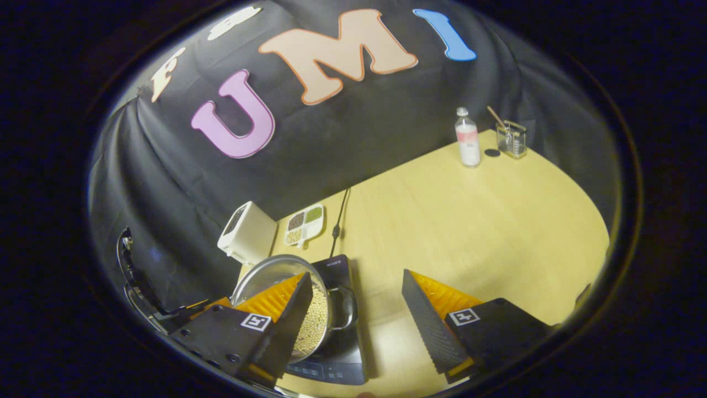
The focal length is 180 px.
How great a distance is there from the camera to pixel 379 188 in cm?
56.5

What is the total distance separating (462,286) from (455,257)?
0.222 feet

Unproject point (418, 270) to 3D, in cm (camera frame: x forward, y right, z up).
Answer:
(30.4, 12.6, -14.6)

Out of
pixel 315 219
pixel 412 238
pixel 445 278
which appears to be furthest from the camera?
pixel 315 219

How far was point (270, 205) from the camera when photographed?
64.5cm

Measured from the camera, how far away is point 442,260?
0.293 meters

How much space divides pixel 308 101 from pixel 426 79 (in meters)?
0.375

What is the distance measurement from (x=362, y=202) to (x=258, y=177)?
0.376 m

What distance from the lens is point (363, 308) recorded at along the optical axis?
293 mm

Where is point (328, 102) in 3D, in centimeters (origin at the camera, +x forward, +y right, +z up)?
(42.8, -7.3, 32.7)

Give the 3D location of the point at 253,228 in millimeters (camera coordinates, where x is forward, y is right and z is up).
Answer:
(549, -355, -101)

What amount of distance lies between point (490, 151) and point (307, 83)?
1.978 ft

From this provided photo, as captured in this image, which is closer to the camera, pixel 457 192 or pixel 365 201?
pixel 457 192

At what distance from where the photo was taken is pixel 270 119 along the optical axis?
0.427m

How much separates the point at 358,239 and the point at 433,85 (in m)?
0.583

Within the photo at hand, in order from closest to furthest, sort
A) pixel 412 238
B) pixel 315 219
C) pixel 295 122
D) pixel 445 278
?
pixel 445 278, pixel 412 238, pixel 295 122, pixel 315 219

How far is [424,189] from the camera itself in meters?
0.457

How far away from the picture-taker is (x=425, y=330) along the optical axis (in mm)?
77

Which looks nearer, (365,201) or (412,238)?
(412,238)

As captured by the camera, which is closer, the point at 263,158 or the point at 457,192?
the point at 457,192

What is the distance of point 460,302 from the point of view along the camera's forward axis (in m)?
0.082

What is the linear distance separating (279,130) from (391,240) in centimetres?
46.7

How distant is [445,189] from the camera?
0.420m
